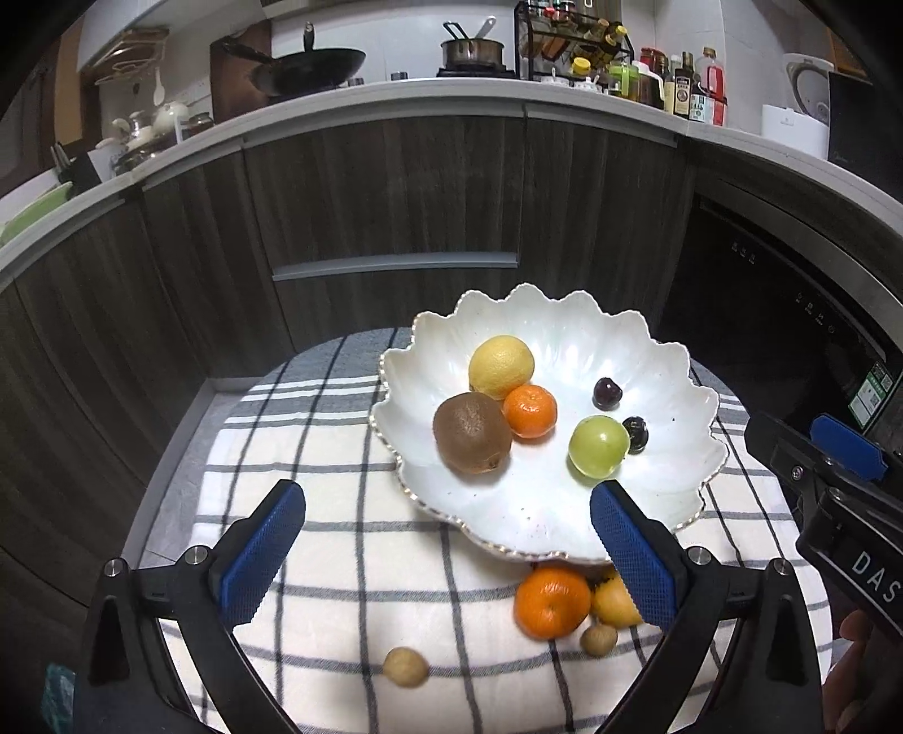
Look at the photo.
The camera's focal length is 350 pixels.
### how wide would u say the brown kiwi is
5.3 cm wide.

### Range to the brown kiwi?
Depth: 23.9 cm.

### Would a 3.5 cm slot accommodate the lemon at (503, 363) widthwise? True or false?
false

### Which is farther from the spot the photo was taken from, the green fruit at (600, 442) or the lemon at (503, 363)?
The lemon is deeper.

